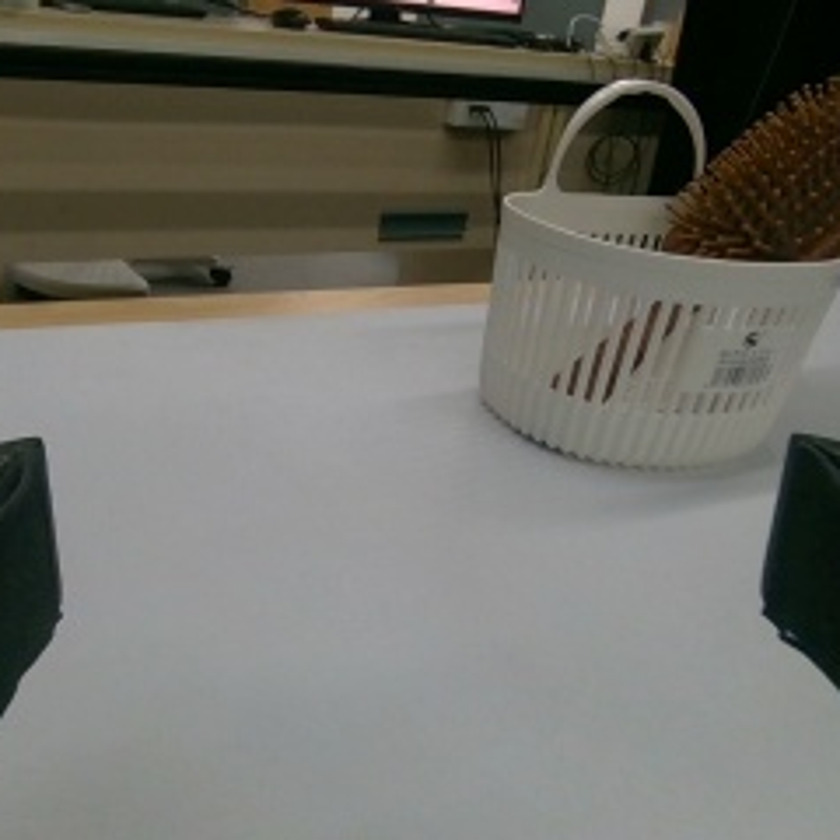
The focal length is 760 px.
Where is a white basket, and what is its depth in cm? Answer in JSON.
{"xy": [649, 341], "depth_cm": 31.5}
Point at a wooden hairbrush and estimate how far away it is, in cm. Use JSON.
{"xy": [834, 159], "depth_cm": 34.8}
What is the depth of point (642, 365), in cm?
32.1
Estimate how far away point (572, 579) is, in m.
0.28
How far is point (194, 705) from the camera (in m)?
0.21
